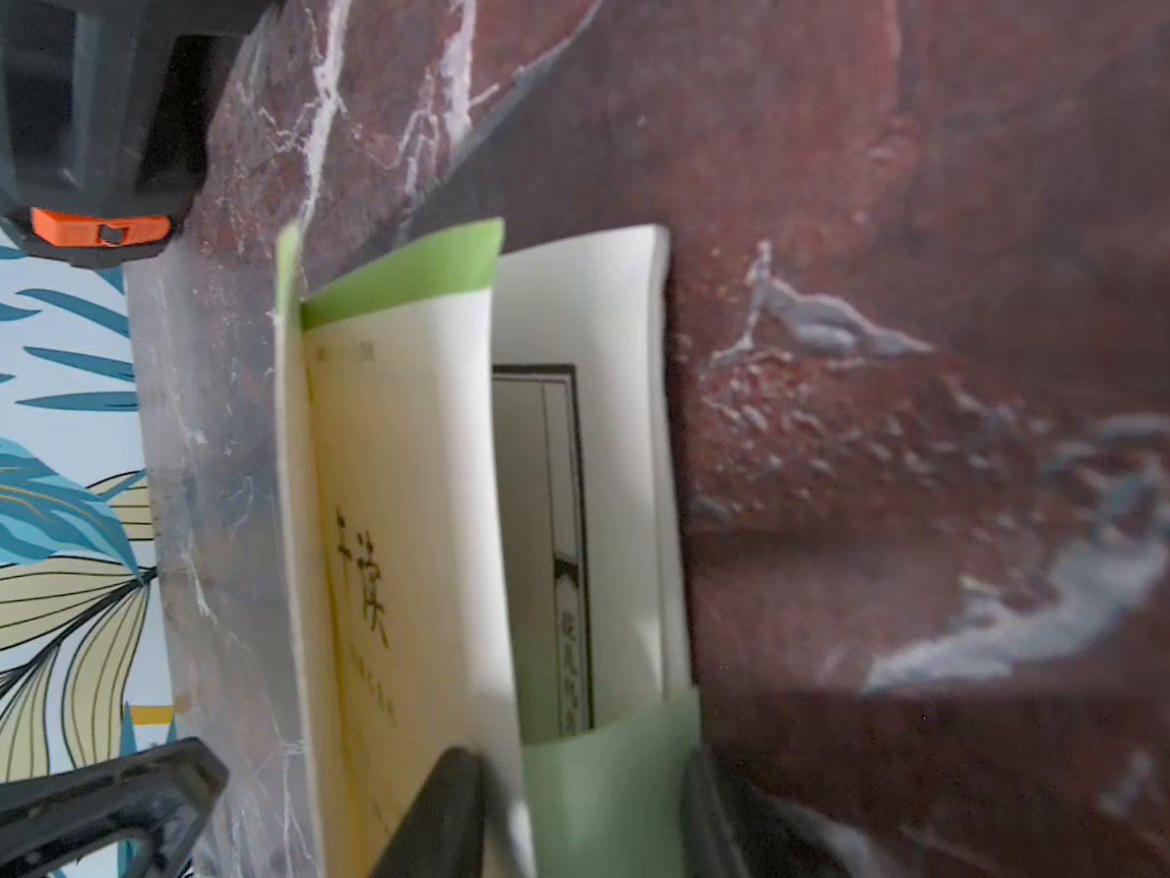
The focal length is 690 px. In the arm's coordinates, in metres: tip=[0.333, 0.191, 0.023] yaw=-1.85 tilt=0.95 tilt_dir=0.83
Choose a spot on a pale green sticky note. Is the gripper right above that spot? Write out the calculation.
Pale green sticky note: pixel (600, 780)
Spot straight below the gripper: (585, 783)
Offset right in the image ≈ 0.005 m
Offset up in the image ≈ 0.004 m
Image right, in the arm's axes = (cos(yaw), sin(yaw)) = (cos(-1.85), sin(-1.85)) = (-0.276, -0.961)
Image up, in the arm's axes = (-sin(yaw), cos(yaw)) = (0.961, -0.276)
Move = offset right × image right + offset up × image up = 0.005 × (-0.276, -0.961) + 0.004 × (0.961, -0.276) = (0.002, -0.006) m
Goal = tip + move = (0.333, 0.191) + (0.002, -0.006) = (0.335, 0.185) m
Length of the move = √(0.002² + (-0.006)²) = 0.006 m
Lined up (within 0.02 m)? 0.006 < 0.02, so yes
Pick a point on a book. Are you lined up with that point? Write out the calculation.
Book: pixel (485, 590)
Spot straight below the gripper: (585, 783)
Offset right in the image ≈ -0.009 m
Offset up in the image ≈ 0.025 m
Image right, in the arm's axes = (cos(yaw), sin(yaw)) = (cos(-1.85), sin(-1.85)) = (-0.276, -0.961)
Image up, in the arm's axes = (-sin(yaw), cos(yaw)) = (0.961, -0.276)
Move = offset right × image right + offset up × image up = -0.009 × (-0.276, -0.961) + 0.025 × (0.961, -0.276) = (0.027, 0.002) m
Goal = tip + move = (0.333, 0.191) + (0.027, 0.002) = (0.360, 0.193) m
Length of the move = √(0.027² + 0.002²) = 0.027 m
Lined up (within 0.02 m)? 0.027 ≥ 0.02, so no
